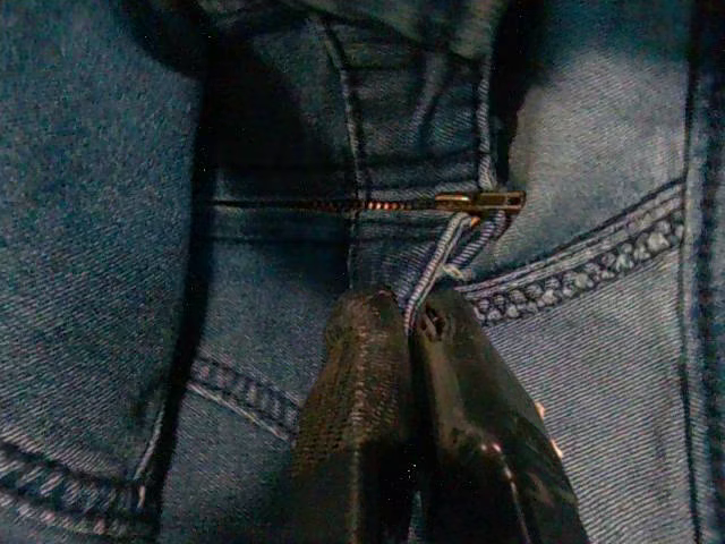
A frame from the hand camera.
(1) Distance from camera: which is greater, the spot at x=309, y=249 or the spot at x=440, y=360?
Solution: spot at x=309, y=249
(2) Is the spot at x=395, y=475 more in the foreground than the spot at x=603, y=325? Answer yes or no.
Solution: Yes
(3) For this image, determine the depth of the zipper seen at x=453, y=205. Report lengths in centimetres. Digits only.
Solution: 10.0
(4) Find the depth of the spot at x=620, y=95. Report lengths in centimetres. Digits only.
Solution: 10.1
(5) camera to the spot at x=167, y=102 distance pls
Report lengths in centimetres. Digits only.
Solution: 9.7
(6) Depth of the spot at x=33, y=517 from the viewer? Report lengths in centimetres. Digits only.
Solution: 8.2
